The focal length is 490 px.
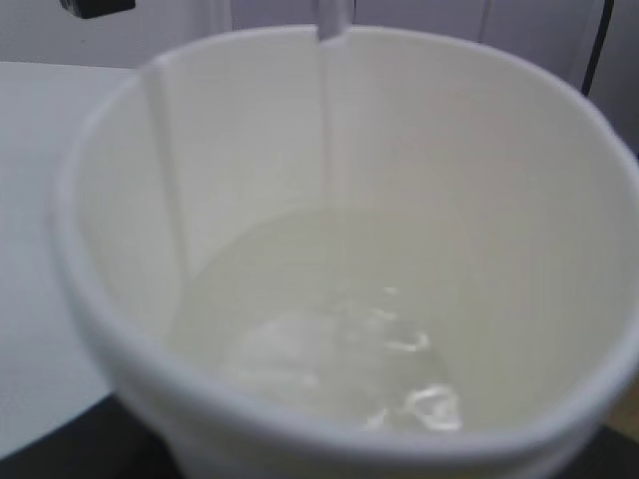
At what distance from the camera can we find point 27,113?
471 mm

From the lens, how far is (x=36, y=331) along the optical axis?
0.253 m

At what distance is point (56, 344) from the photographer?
24.8 cm

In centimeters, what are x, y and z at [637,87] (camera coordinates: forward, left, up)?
(72.9, -46.8, 20.0)

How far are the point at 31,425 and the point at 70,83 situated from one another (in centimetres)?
43.0

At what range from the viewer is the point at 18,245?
310mm

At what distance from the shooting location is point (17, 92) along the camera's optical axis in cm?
51.2

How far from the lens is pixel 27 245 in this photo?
31.0cm

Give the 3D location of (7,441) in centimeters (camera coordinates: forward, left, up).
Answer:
(20.4, 12.9, -9.0)

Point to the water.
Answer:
(339,349)

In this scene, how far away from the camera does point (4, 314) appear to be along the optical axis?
26.2 cm

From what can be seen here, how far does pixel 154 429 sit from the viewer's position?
2.89 inches

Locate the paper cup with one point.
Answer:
(329,250)
